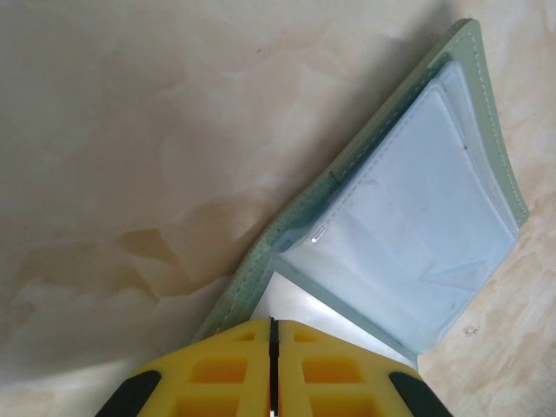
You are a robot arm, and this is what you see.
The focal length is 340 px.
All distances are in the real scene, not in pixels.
Operator: The point at 268,203 and the point at 82,166: distance? No need to be exact.
Robot: 5 centimeters
Operator: Need depth of the point at 268,203 from the camera. No need to be exact.
Robot: 9 centimeters
Operator: Please tell me the depth of the point at 471,242 as seen from the camera. No need to be exact.
Robot: 13 centimeters
Operator: Distance of the point at 82,166 from the lens? No need to be exact.
Robot: 7 centimeters
Operator: What is the depth value of the point at 443,67? No need to be exact.
Robot: 9 centimeters
